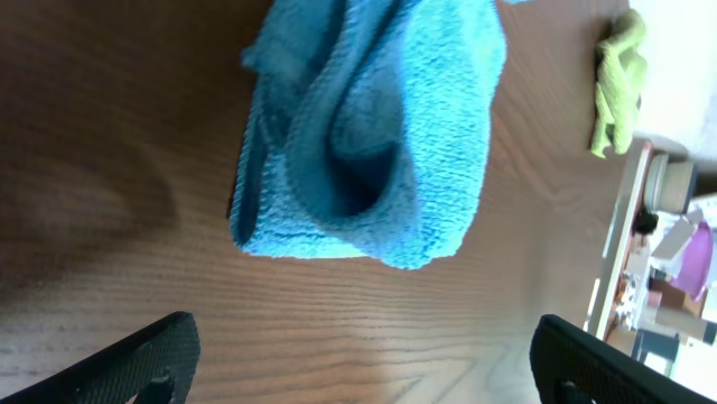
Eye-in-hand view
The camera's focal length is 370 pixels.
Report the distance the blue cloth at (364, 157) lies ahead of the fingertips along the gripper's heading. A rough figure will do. About 4 centimeters along the axis.
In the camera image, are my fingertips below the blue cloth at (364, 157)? Yes.
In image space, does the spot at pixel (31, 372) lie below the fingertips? Yes.
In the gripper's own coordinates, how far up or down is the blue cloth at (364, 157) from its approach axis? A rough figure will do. The gripper should go 3 centimeters up.
